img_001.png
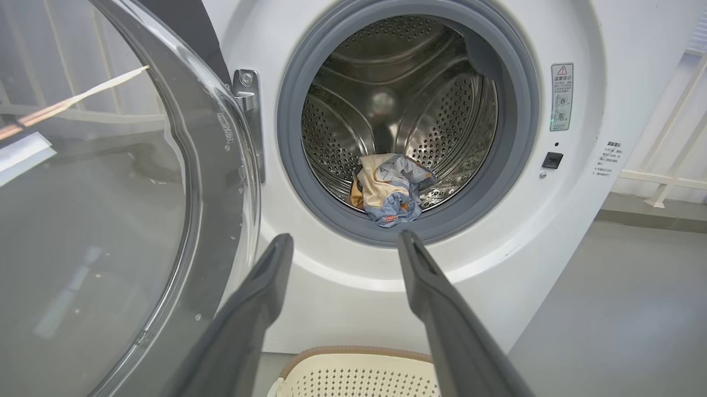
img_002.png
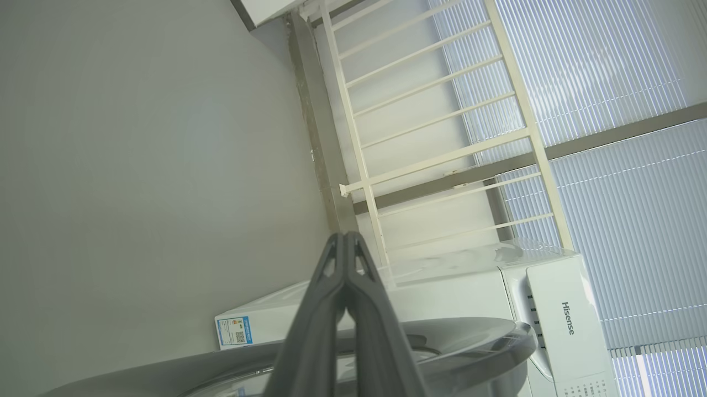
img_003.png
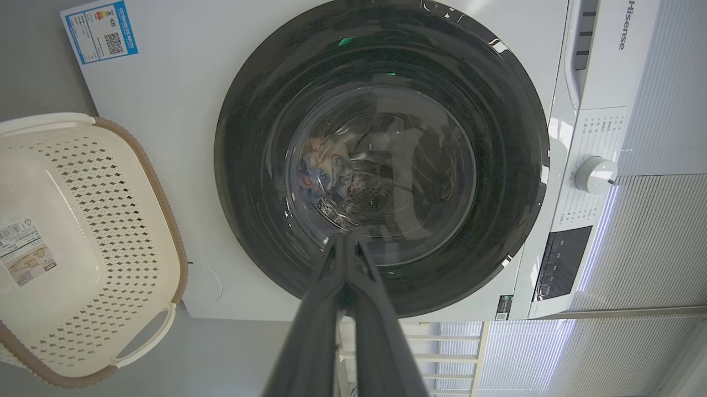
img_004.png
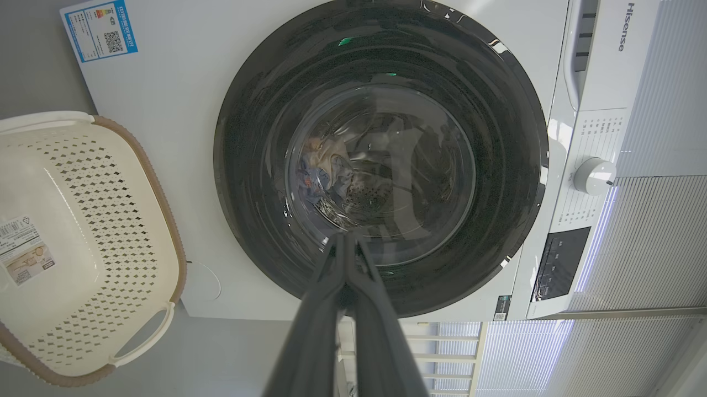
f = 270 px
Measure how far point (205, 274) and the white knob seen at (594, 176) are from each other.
Around 651 millimetres.
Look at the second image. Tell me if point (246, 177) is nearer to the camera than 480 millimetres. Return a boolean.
False
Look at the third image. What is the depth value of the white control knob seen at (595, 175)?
351 millimetres.
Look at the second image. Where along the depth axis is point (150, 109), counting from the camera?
The depth is 687 millimetres.
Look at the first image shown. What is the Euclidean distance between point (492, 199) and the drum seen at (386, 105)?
Close to 314 millimetres.
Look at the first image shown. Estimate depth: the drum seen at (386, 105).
Around 580 millimetres.
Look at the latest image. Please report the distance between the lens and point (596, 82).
320 millimetres from the camera.
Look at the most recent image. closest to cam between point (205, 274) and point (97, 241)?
Pretty sure it's point (97, 241).
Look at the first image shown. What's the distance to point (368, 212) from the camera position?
It's 442 millimetres away.
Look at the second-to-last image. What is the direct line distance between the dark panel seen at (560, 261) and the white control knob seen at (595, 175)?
approx 153 millimetres
